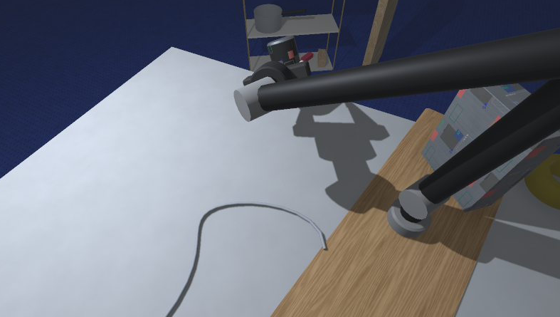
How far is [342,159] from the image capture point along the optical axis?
2.200 feet

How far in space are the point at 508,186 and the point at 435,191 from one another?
7.84 inches

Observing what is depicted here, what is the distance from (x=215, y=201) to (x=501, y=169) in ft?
1.701

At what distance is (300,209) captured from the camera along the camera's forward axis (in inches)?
23.31

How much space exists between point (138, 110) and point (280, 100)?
1.705 feet

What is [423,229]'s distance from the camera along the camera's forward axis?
1.734ft

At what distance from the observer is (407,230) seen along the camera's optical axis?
1.743ft

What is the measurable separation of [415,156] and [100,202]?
0.700m

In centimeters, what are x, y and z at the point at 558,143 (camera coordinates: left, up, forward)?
(-41.1, 2.2, 43.6)

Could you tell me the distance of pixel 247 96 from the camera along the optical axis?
1.454ft

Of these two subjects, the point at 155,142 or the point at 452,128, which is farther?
the point at 155,142

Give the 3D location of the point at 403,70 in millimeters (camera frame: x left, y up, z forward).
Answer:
(-133, 94, 313)

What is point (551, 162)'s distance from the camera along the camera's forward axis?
604 mm

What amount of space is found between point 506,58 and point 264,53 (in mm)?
2398

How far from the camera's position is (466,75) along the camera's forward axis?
0.922 ft

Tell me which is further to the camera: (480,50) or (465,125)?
(465,125)

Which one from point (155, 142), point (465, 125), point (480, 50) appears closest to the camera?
point (480, 50)

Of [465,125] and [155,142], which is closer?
[465,125]

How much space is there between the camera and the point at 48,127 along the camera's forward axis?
1.950 metres

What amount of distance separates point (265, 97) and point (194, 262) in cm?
32.0

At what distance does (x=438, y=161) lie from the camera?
2.052ft

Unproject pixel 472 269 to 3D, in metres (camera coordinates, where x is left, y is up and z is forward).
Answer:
(-0.339, -0.196, 0.518)

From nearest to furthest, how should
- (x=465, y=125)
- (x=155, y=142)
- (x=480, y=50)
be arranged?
1. (x=480, y=50)
2. (x=465, y=125)
3. (x=155, y=142)
